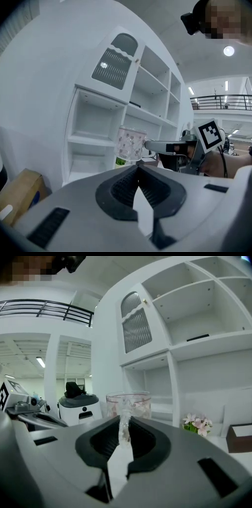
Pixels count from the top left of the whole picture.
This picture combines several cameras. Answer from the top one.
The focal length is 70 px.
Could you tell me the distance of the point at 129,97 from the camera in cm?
42.5

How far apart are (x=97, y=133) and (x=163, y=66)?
0.977 metres

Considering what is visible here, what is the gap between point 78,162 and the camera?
0.502 meters

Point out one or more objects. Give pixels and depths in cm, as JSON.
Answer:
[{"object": "cup", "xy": [131, 144], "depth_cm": 18.6}]

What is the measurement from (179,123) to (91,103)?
979mm

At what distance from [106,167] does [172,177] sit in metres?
0.567

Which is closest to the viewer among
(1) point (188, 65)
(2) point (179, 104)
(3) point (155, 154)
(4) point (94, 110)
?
(4) point (94, 110)

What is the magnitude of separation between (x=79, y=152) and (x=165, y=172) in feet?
2.109

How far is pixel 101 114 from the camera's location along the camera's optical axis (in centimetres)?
59.8

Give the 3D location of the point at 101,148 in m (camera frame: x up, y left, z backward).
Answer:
(-0.195, 0.211, -0.617)

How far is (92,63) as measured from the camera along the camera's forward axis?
1.025ft

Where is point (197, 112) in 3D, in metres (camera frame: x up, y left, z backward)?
(0.806, -4.048, -3.108)

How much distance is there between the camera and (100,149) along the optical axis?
616 mm

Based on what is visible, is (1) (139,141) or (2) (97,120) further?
(2) (97,120)

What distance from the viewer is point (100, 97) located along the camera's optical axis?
37.1 centimetres

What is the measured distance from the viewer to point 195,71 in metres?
2.737

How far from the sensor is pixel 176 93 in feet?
2.638

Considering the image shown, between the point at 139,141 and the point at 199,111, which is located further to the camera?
the point at 199,111
